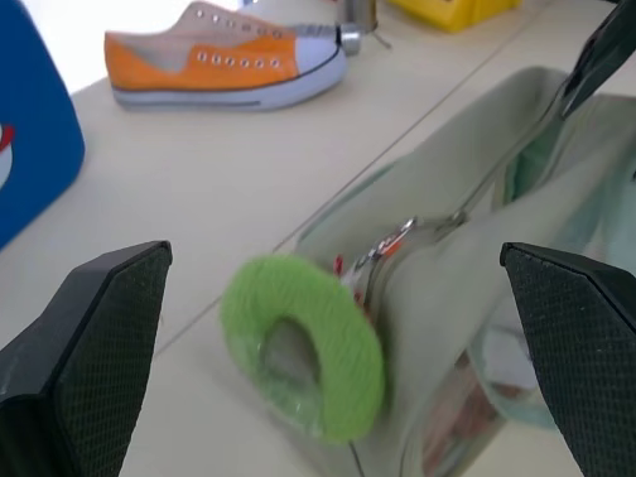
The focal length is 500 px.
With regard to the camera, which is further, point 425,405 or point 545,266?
point 425,405

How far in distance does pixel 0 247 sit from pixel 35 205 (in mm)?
48

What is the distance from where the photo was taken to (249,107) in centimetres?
53.1

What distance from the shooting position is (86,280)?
0.244ft

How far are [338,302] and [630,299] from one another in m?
0.109

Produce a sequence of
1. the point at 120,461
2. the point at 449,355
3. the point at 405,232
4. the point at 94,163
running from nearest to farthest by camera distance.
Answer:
the point at 120,461
the point at 449,355
the point at 405,232
the point at 94,163

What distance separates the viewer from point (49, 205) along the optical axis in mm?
449

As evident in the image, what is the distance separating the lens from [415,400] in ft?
0.573

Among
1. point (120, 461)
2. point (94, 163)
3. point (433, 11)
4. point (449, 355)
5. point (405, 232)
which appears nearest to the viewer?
point (120, 461)

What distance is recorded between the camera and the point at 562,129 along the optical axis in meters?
0.246

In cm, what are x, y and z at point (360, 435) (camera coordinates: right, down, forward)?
(1.5, 7.2, 18.4)

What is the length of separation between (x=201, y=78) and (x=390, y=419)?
0.457 metres

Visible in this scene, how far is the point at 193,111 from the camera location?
54.7cm

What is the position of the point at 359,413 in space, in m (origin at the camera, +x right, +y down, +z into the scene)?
(0.014, 0.061, 0.176)

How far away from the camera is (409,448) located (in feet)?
0.597

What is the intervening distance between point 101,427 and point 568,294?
2.91 inches

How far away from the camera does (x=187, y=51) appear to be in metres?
0.552

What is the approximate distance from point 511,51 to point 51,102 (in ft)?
1.713

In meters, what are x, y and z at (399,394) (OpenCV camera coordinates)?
(0.028, 0.055, 0.179)

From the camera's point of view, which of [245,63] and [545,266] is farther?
[245,63]

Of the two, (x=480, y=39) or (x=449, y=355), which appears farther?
(x=480, y=39)

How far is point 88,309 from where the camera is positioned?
0.067m

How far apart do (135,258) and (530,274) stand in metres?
0.073
